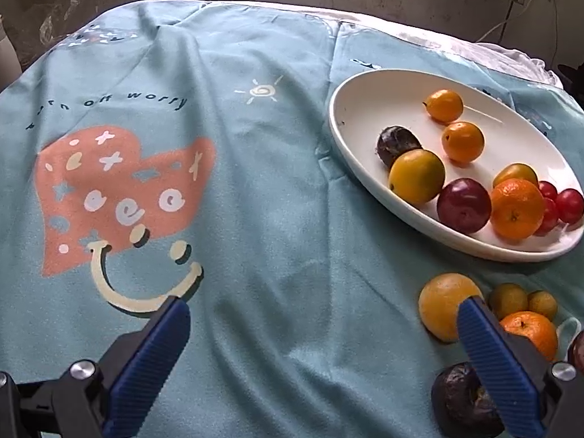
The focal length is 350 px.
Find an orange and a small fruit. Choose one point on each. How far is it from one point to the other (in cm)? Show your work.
Orange: pixel (519, 205), depth ≈ 21.8 cm
Small fruit: pixel (418, 172), depth ≈ 22.7 cm
Offset across the image ≈ 7.8 cm
Depth offset = 22.7 − 21.8 = 0.9 cm
Total distance = √(offset across the image² + depth offset²) = √(7.8² + 0.9²) = 7.9 cm
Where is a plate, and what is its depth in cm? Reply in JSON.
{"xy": [367, 103], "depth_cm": 32.4}
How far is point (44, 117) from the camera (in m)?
0.22
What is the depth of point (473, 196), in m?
0.22
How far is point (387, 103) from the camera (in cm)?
33.9
